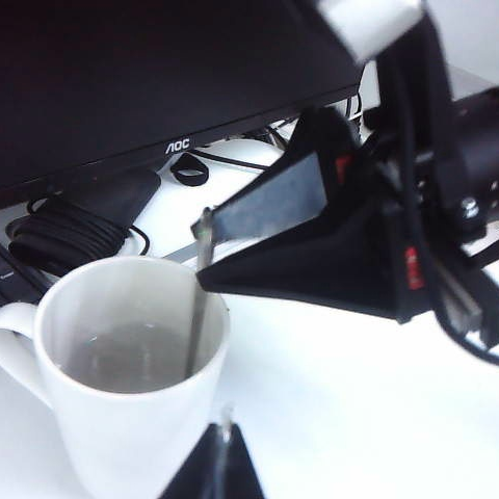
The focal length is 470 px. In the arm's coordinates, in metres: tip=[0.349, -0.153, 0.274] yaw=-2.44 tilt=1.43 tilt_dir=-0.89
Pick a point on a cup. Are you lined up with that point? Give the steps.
Cup: at (132, 418)
Where the gripper would land, going straight down: below the picture
Offset right in the picture ≈ -0.035 m
Offset up in the picture ≈ 0.057 m
Picture right, in the arm's axes = (cos(yaw), sin(yaw)) = (cos(-2.44), sin(-2.44)) = (-0.764, -0.645)
Picture up, in the arm's axes = (-sin(yaw), cos(yaw)) = (0.645, -0.764)
Move = offset right * picture right + offset up * picture up = -0.035 * (-0.764, -0.645) + 0.057 * (0.645, -0.764) = (0.064, -0.021) m
Target = tip + move = (0.349, -0.153) + (0.064, -0.021) = (0.413, -0.174) m
Distance to move = sqrt(0.064^2 + (-0.021)^2) = 0.067 m
Lined up (within 0.02 m)? 0.067 >= 0.02, so no
